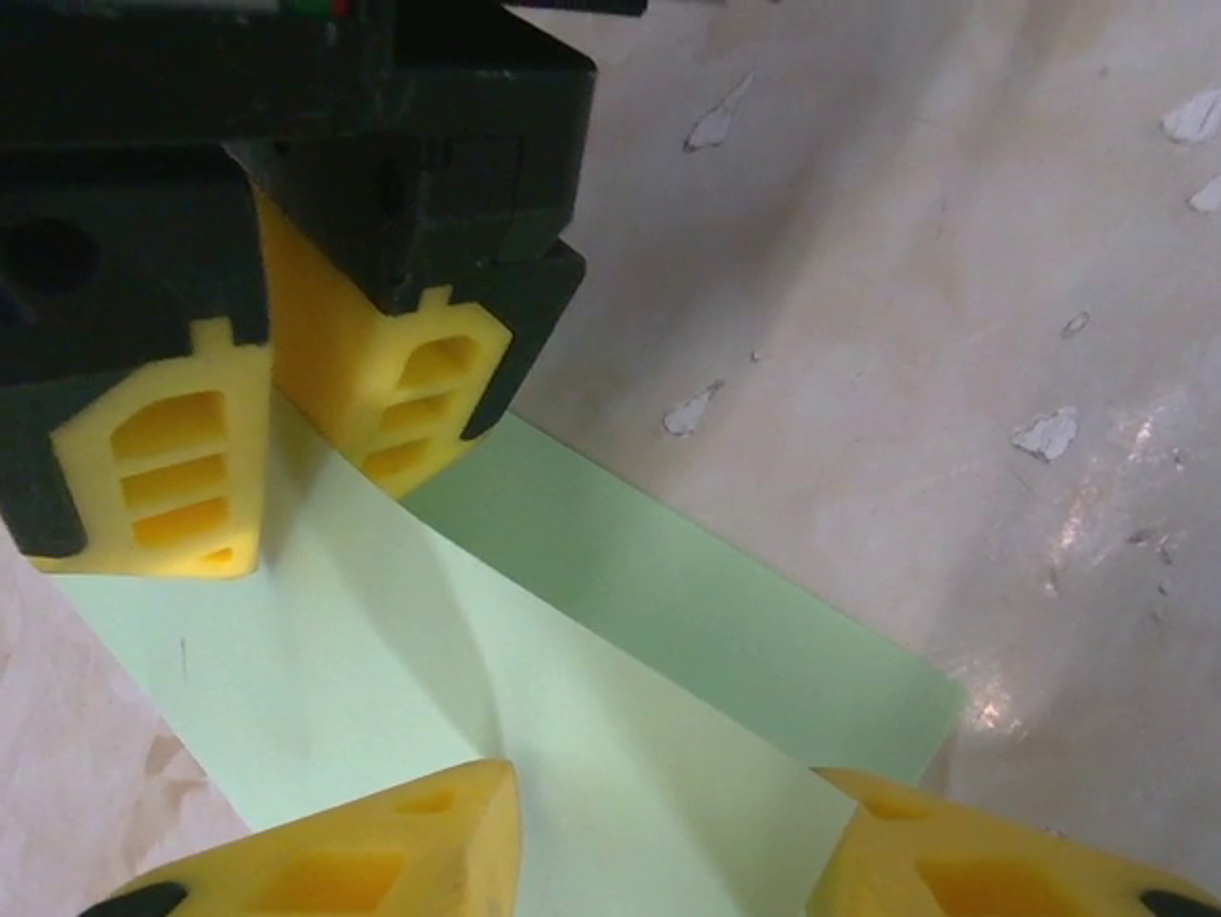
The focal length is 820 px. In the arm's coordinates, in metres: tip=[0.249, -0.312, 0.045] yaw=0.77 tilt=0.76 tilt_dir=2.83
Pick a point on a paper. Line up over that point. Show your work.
Paper: at (807, 678)
Where the gripper would land: (750, 775)
Gap right in the picture ~ 0.010 m
Gap up in the picture ~ 0.014 m
Picture right, in the arm's axes = (cos(yaw), sin(yaw)) = (cos(0.77), sin(0.77)) = (0.718, 0.696)
Picture up, in the arm's axes = (-sin(yaw), cos(yaw)) = (-0.696, 0.718)
Move = gap right * picture right + gap up * picture up = 0.010 * (0.718, 0.696) + 0.014 * (-0.696, 0.718) = (-0.003, 0.017) m
Target = tip + move = (0.249, -0.312) + (-0.003, 0.017) = (0.246, -0.295) m
Distance to move = sqrt((-0.003)**2 + 0.017**2) = 0.017 m
Lined up to begin with (within 0.02 m)? 0.017 < 0.02, so yes
